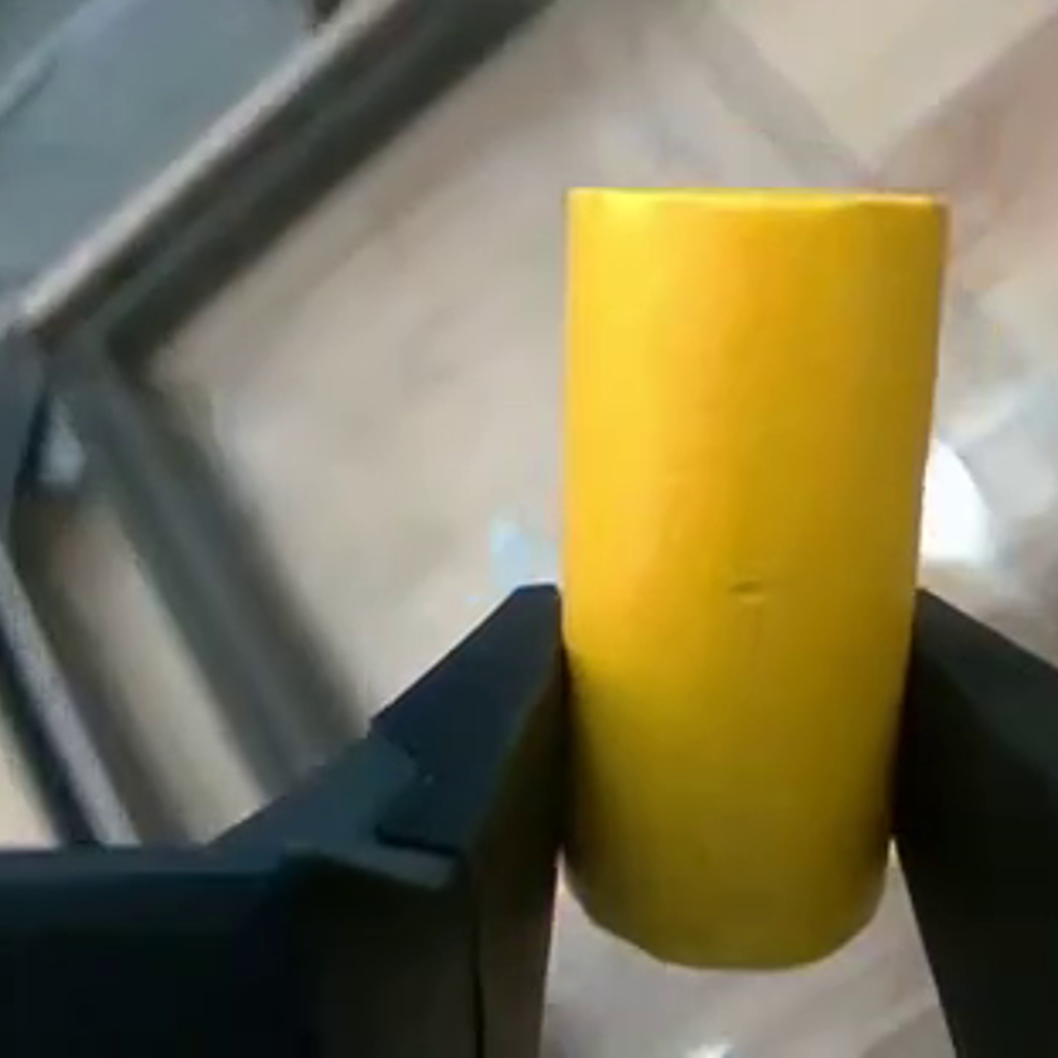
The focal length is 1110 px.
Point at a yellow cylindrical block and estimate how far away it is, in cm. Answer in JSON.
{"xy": [753, 294], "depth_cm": 7.5}
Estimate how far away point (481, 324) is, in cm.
28.3
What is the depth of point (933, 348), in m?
0.082
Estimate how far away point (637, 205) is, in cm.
7.8
